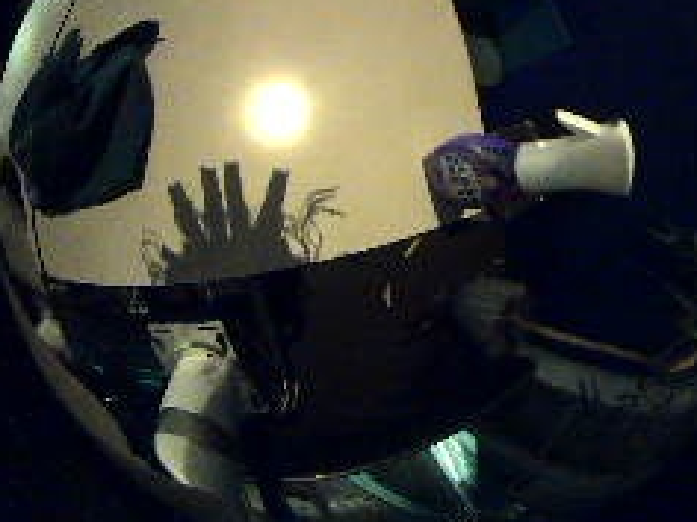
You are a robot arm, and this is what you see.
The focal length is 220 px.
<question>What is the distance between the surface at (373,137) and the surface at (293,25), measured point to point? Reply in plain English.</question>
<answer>Straight line: 0.192 m.</answer>
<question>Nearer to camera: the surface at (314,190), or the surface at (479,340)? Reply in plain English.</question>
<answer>Going with the surface at (314,190).</answer>
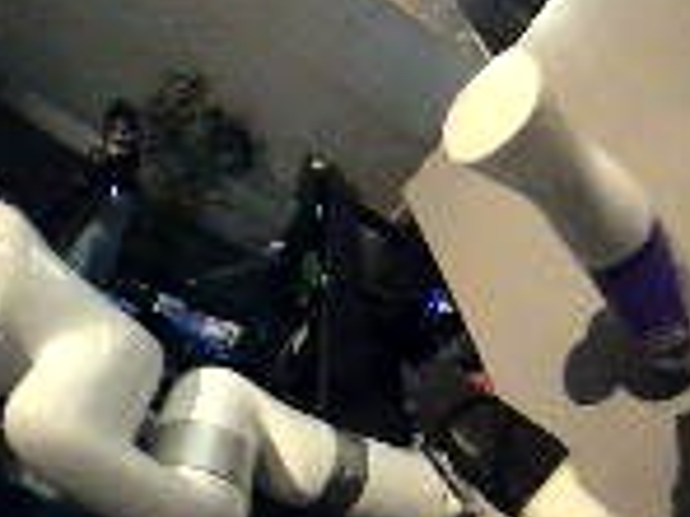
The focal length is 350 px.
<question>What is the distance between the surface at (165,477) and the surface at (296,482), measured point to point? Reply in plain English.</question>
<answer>Straight line: 0.141 m.</answer>
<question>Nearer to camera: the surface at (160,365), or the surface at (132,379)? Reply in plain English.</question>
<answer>Going with the surface at (132,379).</answer>
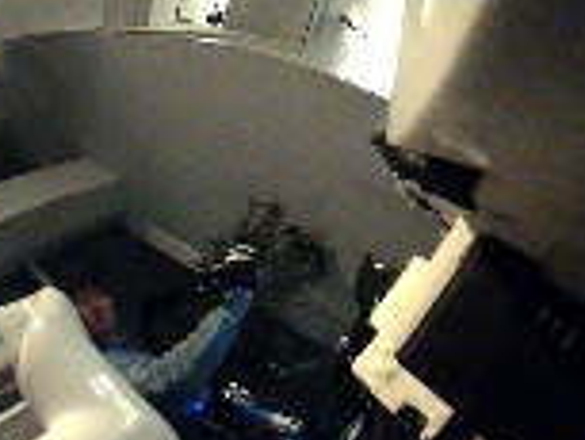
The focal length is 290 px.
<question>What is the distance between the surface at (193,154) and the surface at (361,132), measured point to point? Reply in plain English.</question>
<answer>Straight line: 1.433 m.</answer>
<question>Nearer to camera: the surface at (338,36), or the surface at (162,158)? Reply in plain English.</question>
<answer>Going with the surface at (162,158).</answer>
